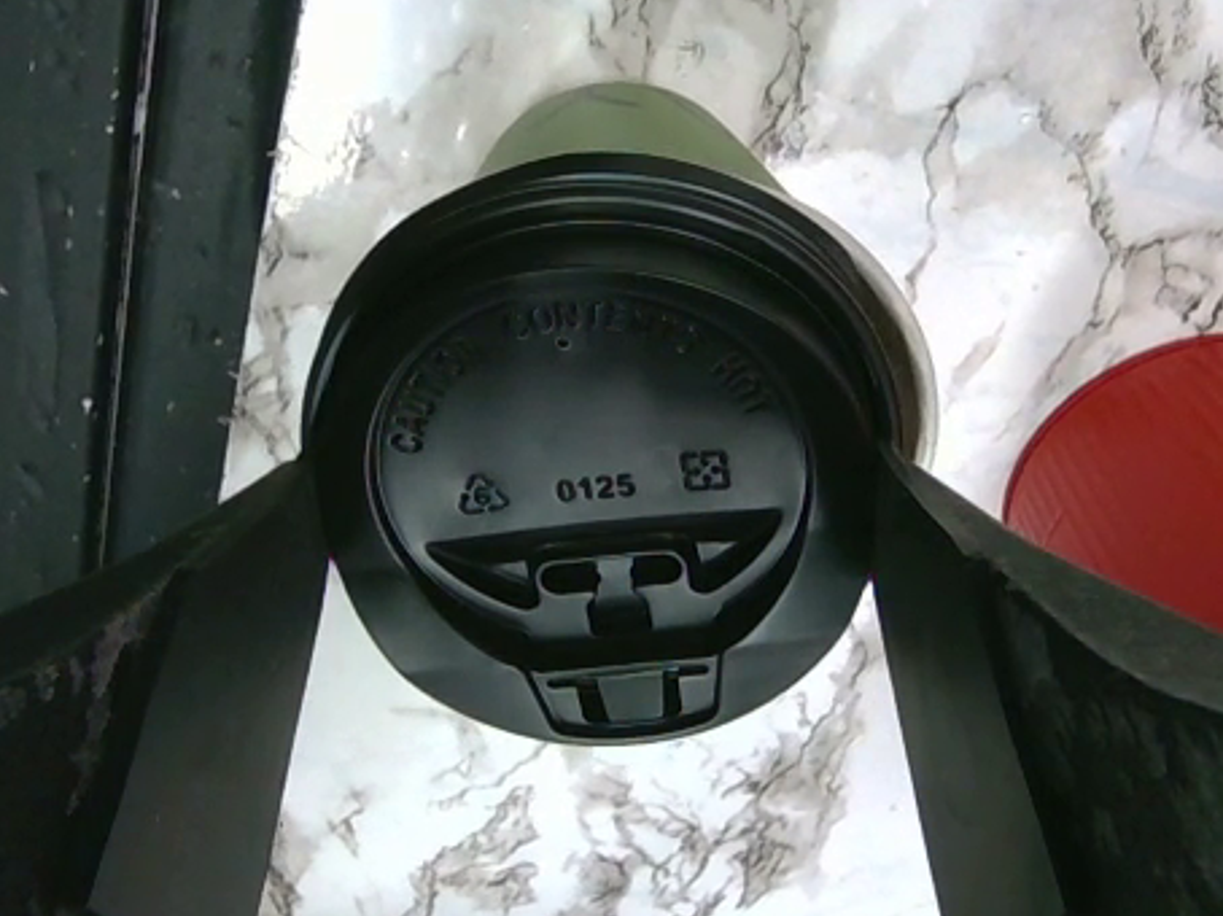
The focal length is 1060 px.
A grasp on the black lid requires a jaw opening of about 7.6 centimeters.
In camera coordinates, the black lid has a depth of 13.4 centimeters.
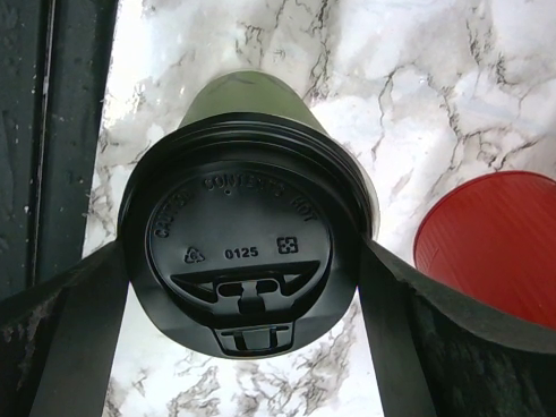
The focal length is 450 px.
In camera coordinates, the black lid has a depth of 13.5 centimeters.
